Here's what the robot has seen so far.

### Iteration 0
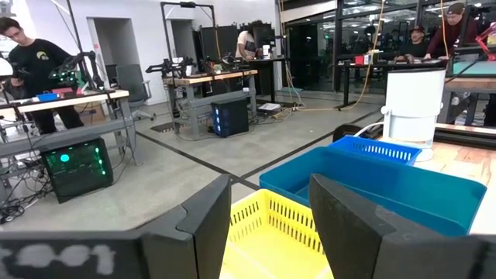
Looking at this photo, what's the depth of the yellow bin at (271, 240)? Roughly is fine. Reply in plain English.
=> Depth: 0.3 metres.

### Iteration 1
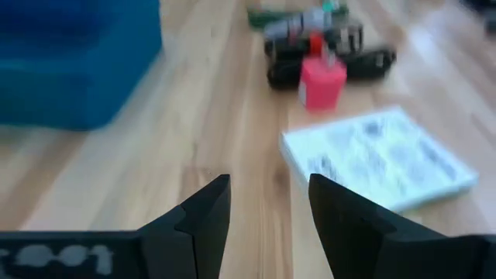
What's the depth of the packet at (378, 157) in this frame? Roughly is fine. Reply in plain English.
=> The packet at (378, 157) sits about 0.2 metres away.

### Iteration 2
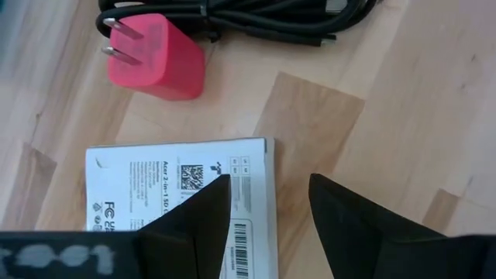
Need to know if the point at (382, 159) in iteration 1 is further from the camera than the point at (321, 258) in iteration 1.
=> Yes.
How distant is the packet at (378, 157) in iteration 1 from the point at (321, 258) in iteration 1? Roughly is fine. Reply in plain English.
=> I get 0.1 metres.
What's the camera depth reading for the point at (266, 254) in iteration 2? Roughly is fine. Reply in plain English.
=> About 0.1 metres.
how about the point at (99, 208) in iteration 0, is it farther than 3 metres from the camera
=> No.
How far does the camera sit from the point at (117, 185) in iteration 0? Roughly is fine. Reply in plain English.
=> About 2.4 metres.
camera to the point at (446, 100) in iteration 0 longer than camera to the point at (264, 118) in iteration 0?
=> No.
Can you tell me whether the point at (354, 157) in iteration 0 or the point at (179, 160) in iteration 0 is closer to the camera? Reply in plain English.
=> Should be the point at (354, 157) in iteration 0.
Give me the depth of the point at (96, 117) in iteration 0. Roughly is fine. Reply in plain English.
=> 3.0 metres from the camera.
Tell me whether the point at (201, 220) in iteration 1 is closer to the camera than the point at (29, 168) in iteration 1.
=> Yes.
